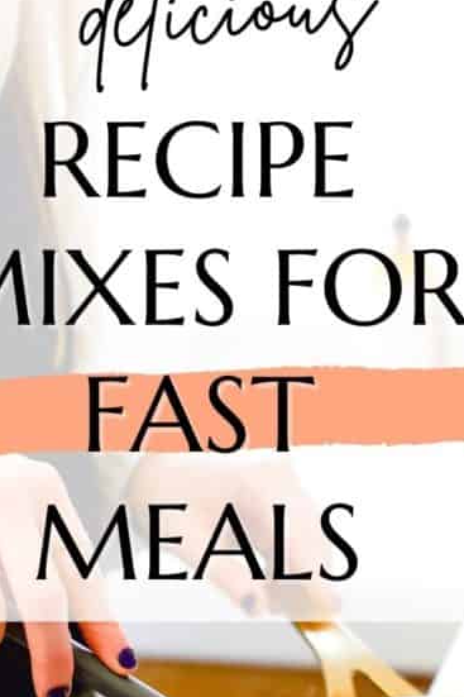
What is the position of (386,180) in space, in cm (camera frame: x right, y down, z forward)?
(8, -8, 72)

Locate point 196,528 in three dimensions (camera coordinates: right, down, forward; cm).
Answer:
(-2, 9, 68)

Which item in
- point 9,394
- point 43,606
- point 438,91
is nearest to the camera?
point 43,606

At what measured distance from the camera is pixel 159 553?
2.24 feet

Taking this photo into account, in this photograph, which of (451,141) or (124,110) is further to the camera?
(451,141)

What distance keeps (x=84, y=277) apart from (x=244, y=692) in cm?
45

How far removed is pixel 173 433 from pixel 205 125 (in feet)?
0.47

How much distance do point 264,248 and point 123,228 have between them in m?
0.07

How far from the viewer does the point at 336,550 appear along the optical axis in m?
0.69

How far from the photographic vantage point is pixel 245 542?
0.68 metres

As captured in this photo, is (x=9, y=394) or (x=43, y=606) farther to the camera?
(x=9, y=394)

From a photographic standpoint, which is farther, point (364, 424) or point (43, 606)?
point (364, 424)

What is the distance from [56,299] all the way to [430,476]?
218 millimetres

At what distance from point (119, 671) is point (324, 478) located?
0.58ft

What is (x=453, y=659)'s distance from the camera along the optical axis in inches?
36.3

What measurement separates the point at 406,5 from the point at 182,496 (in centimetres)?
27

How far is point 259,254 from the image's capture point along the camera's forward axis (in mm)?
661

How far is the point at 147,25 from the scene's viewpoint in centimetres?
66

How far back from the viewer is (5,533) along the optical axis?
57cm

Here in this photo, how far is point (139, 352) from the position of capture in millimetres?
667

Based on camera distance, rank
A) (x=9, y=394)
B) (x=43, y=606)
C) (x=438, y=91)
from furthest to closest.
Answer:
(x=438, y=91), (x=9, y=394), (x=43, y=606)

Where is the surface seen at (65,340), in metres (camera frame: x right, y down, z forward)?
(-0.08, 0.00, 0.66)

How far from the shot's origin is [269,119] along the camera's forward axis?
664 mm
